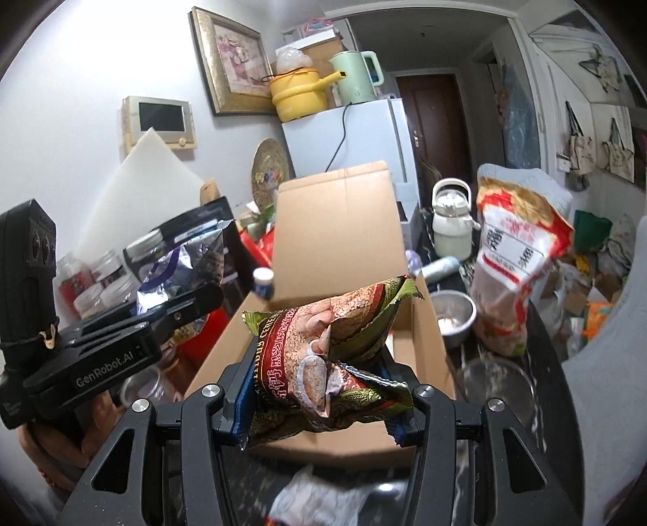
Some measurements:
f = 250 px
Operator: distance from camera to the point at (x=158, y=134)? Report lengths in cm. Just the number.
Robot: 44.2
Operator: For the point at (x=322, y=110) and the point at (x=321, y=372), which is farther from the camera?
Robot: point at (x=322, y=110)
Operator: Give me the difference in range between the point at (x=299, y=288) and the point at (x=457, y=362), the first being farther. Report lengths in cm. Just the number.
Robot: 9.7
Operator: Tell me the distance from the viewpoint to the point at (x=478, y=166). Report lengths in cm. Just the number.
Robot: 275.1
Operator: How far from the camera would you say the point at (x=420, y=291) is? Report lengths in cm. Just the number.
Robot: 30.7
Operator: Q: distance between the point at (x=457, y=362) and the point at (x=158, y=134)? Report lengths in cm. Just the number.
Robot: 77.2
